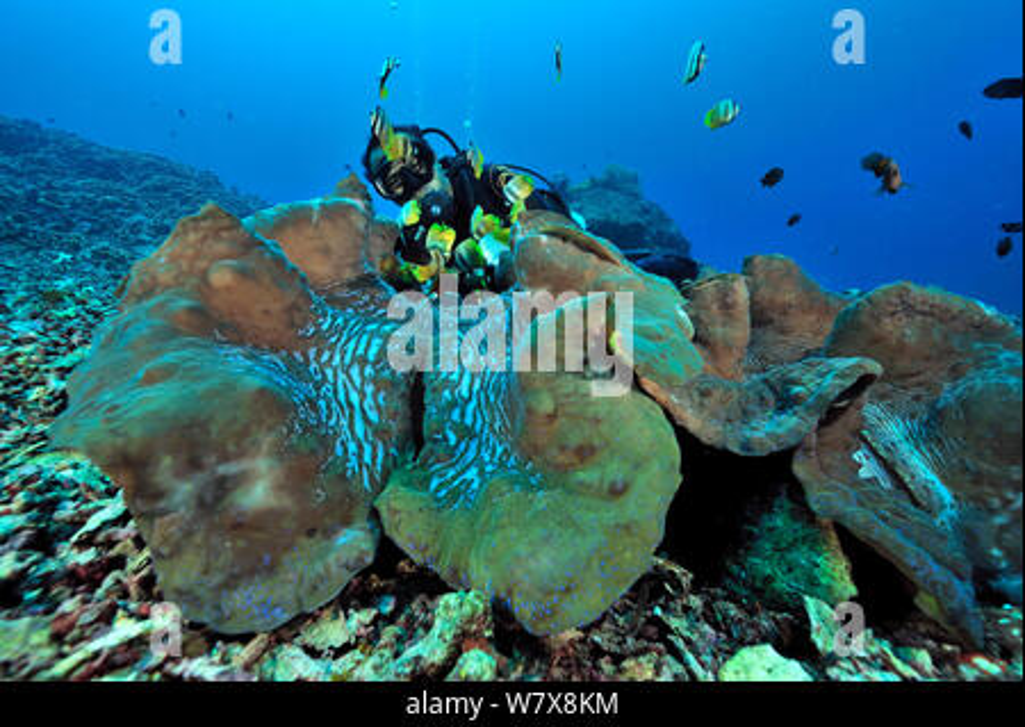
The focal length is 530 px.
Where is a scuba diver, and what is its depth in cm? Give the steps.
Location: (449, 206)
Edges: (367, 144), (511, 254)
Size in the image = √((511 - 367)² + (254 - 144)²) = 181 px
Physical size ≈ 47.0 cm
Depth = focal length × physical size / size in the image = 530 × 47.0 / 181 = 137.6 cm
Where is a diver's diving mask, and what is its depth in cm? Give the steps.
Location: (404, 172)
Edges: (374, 188), (433, 156)
Size in the image = √((433 - 374)² + (188 - 156)²) = 67 px
Physical size ≈ 17.2 cm
Depth = focal length × physical size / size in the image = 530 × 17.2 / 67 = 136.1 cm
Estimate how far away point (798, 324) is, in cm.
93.4
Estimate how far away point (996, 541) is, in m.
0.59
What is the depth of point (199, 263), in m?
0.79
